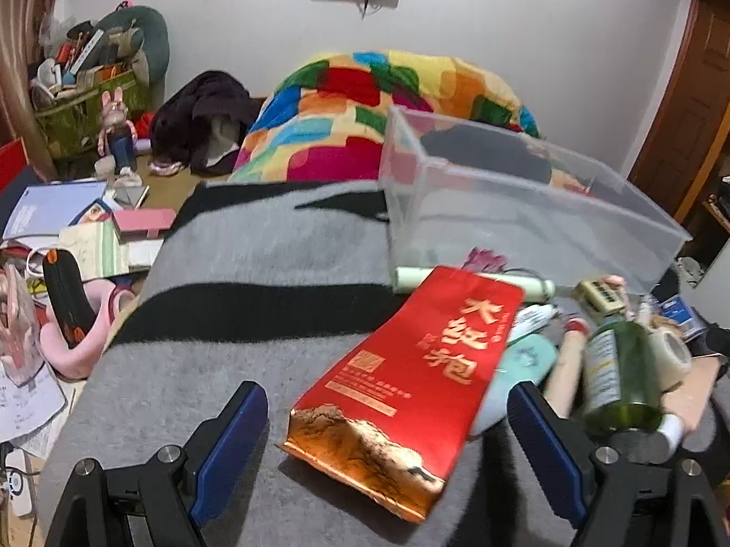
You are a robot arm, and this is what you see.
Considering the gripper fingers open to 100 mm, is the red foil packet narrow enough to fit between them?
(a) No
(b) Yes
Answer: b
Horizontally in the image, is the red foil packet on the left or the right of the green bottle?
(a) left
(b) right
Answer: a
I need the tape roll at the red foil packet. Do I move it left or right in the picture?
(a) left
(b) right
Answer: a
